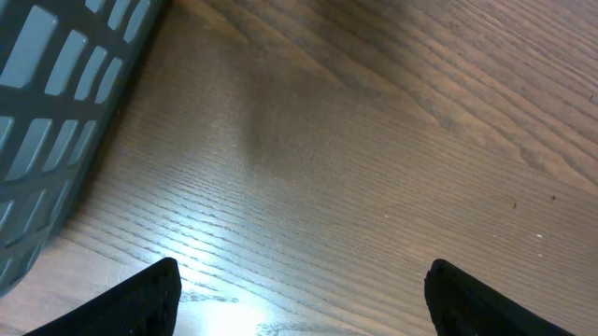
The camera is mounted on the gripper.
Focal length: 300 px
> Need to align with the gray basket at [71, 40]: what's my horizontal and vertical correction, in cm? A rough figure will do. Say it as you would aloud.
Left by nine centimetres and up by seven centimetres
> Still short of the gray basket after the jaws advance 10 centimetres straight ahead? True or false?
False
